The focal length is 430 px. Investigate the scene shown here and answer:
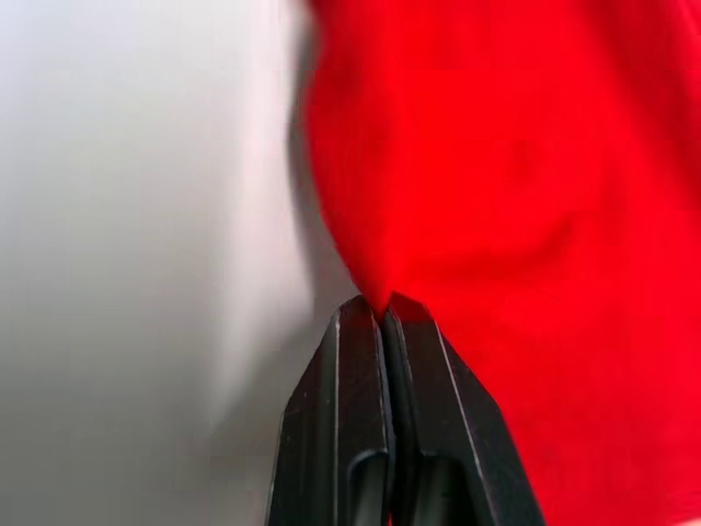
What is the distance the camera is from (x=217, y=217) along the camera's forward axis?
3.65 inches

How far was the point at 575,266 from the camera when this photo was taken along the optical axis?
116 mm

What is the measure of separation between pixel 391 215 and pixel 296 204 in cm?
2.3

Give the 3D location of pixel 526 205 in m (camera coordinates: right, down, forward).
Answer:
(0.048, -0.015, 0.116)

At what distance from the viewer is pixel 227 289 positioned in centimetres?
9.0

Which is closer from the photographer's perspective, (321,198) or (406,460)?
(406,460)

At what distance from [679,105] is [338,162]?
0.398ft

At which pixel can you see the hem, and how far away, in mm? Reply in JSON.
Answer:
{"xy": [378, 289], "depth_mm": 83}

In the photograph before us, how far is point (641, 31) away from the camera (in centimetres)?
14.1

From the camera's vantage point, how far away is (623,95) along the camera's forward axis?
139 millimetres

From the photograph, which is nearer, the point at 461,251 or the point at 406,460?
the point at 406,460

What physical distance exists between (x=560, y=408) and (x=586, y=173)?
0.221 ft

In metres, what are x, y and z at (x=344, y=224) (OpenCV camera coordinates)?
(-0.001, -0.007, 0.089)

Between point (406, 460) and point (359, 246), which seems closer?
point (406, 460)

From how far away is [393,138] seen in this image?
99mm

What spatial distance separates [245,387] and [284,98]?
68mm

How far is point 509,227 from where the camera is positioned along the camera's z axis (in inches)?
4.44

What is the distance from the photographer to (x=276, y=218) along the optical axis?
0.321ft
